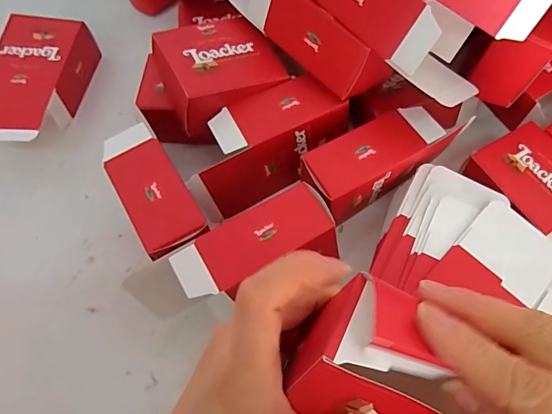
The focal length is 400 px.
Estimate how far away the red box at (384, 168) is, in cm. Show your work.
Edges: (330, 213), (471, 118)
Real span ≈ 16.1 cm
Span in the image = √((471 - 330)² + (213 - 118)²) = 170 px
Depth = focal length · real span / span in the image = 400 · 16.1 / 170 = 37.9 cm
